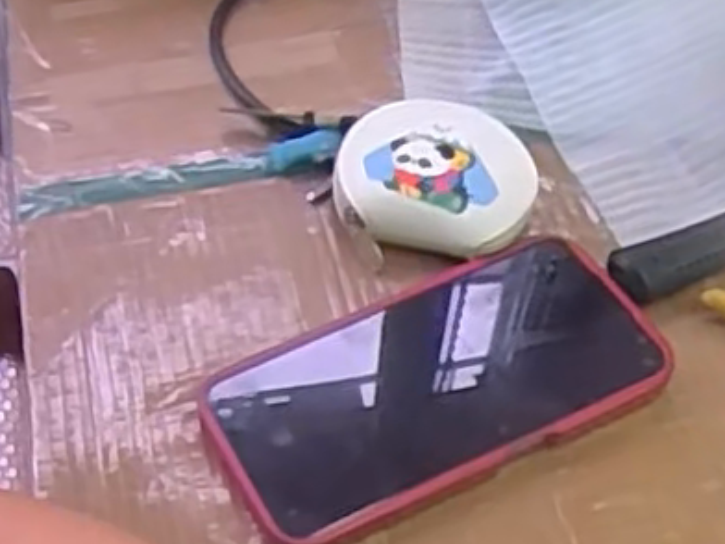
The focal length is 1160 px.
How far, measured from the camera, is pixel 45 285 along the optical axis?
0.479 metres

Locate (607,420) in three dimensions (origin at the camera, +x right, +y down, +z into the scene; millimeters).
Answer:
(87, 54, 441)

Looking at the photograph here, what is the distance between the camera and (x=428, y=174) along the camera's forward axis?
481mm

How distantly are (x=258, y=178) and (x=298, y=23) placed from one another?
116 mm

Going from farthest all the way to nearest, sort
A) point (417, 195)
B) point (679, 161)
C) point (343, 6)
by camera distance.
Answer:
point (343, 6) → point (679, 161) → point (417, 195)

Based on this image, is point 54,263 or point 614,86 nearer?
point 54,263

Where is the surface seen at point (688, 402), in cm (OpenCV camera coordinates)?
(11.7, 4.8, 45.1)

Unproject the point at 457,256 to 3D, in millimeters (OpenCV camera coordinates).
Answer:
(37, -6, 477)

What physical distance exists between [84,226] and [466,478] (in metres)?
0.196

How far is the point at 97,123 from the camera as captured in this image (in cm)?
54.3

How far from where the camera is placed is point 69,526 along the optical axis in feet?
1.180

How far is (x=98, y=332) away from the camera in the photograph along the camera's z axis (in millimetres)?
466

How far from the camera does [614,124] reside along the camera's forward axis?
1.756 feet

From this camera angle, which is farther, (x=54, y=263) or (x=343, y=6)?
(x=343, y=6)

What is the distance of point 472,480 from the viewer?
422 millimetres

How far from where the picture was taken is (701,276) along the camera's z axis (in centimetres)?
47.8

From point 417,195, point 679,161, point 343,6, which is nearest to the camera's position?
point 417,195

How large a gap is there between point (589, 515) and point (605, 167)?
0.557 feet

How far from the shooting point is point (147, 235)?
0.493 m

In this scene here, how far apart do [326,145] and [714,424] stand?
190 mm

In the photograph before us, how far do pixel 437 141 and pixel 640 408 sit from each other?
0.134 meters

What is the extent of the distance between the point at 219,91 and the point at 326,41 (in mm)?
62
